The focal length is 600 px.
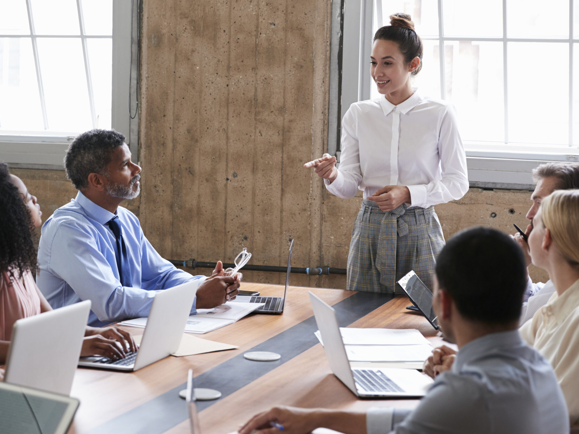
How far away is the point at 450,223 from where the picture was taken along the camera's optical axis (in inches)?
146

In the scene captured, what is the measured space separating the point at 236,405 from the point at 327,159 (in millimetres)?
1462

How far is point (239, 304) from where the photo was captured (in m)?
2.32

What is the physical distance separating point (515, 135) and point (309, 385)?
293 centimetres

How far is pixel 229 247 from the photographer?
4012mm

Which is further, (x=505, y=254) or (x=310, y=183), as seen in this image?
(x=310, y=183)

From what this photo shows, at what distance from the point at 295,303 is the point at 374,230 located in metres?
0.51

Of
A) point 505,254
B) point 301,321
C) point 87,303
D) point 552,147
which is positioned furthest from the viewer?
point 552,147

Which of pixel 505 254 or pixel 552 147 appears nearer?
pixel 505 254

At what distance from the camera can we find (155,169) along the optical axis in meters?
4.05

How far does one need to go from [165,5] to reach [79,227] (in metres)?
2.27

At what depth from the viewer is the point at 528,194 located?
3.64m

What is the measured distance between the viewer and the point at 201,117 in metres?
3.95

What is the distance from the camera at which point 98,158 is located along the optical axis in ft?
7.91

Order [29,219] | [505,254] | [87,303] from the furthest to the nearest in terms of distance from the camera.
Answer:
[29,219] → [87,303] → [505,254]

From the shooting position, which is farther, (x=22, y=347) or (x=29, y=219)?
(x=29, y=219)

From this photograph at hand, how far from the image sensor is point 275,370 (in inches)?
62.9

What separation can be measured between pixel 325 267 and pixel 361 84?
1185 millimetres

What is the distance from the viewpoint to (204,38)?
12.8 feet

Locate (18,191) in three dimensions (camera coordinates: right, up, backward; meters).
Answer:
(-0.76, 0.07, -1.71)

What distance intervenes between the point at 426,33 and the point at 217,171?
161cm

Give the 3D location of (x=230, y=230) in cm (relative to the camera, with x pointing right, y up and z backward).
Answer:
(-39, -9, -399)

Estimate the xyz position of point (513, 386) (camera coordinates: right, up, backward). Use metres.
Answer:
(0.33, -0.25, -0.90)
